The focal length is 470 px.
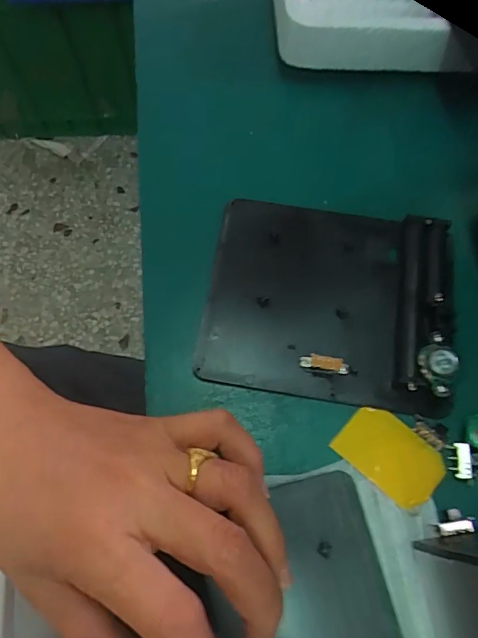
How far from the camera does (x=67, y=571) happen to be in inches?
6.46

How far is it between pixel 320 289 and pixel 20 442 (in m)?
0.163

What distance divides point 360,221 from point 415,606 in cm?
19.5

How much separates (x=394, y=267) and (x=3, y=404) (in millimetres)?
207

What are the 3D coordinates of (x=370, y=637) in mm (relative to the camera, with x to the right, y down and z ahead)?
(56, 136, 202)

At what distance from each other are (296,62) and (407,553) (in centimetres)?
28.0

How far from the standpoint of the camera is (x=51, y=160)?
1187 mm

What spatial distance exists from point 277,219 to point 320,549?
0.170m

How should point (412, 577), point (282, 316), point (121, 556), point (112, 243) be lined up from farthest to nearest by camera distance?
1. point (112, 243)
2. point (282, 316)
3. point (412, 577)
4. point (121, 556)

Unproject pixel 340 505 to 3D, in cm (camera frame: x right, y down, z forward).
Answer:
(4.7, 8.7, 22.0)

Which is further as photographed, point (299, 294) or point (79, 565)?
point (299, 294)

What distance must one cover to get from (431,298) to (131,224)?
0.980m

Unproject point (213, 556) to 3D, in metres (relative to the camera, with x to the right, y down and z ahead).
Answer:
(-0.009, 0.085, 0.169)

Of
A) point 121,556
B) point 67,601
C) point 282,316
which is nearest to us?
point 121,556

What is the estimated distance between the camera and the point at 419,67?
0.299m

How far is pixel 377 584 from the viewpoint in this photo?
210 mm

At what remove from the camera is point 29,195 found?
1.163 m

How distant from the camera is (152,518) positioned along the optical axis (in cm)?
17.4

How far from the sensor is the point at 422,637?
0.198m

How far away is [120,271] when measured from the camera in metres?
1.079

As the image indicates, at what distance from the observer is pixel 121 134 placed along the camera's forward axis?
1.238 metres

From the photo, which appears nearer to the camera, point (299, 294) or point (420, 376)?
point (420, 376)

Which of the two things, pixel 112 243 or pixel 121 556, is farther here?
pixel 112 243
